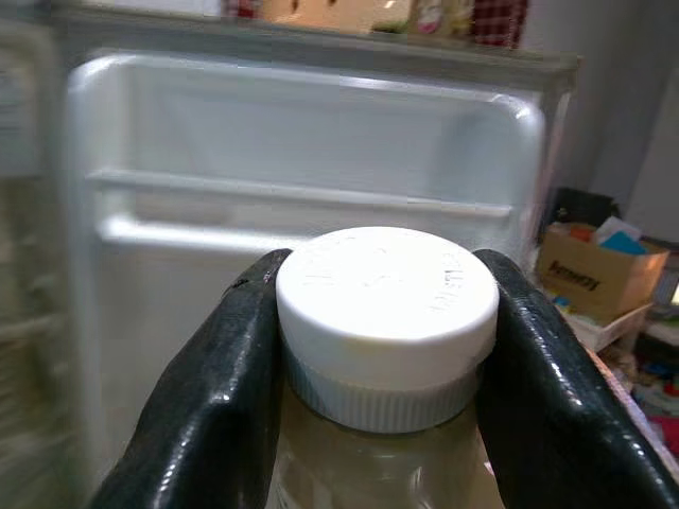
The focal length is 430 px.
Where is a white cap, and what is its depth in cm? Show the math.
Position in the image: (387, 310)
Endpoints: (282, 329), (494, 329)
Apparent size = 494 - 282 = 212 px
True size ~ 3.3 cm
Depth = focal length * true size / apparent size = 430 * 3.3 / 212 = 6.7 cm
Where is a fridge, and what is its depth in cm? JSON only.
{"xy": [175, 148], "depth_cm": 35.8}
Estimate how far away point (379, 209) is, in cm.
34.0
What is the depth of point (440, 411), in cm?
6.7
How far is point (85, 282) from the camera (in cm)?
32.3
